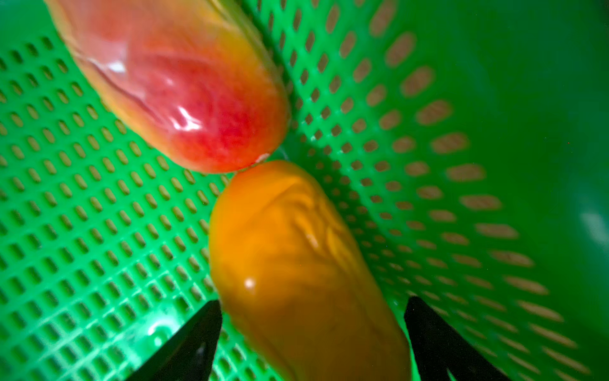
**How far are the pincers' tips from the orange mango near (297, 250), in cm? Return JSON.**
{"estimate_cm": 3.2}

